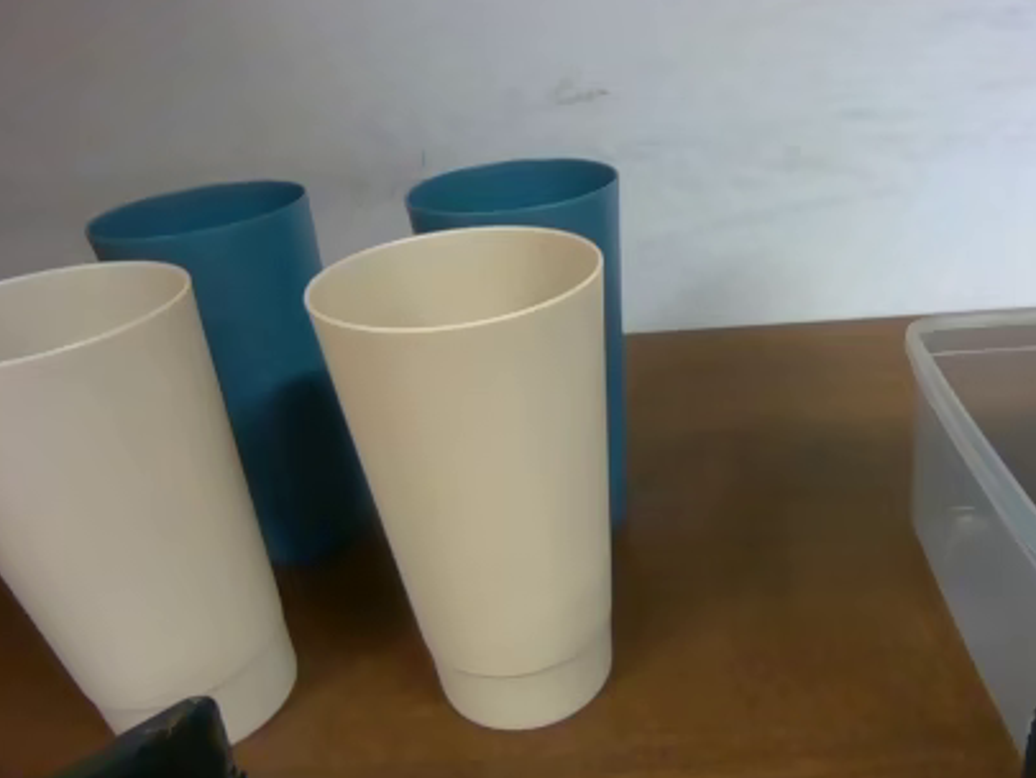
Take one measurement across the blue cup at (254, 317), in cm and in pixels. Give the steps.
Physical span: about 17.1 cm
Endpoints: (183, 192), (367, 514)
Span in pixels = sqrt((367 - 183)^2 + (514 - 192)^2) = 371 px
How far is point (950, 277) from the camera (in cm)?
60.7
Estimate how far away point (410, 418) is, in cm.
22.9
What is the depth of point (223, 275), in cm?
33.0
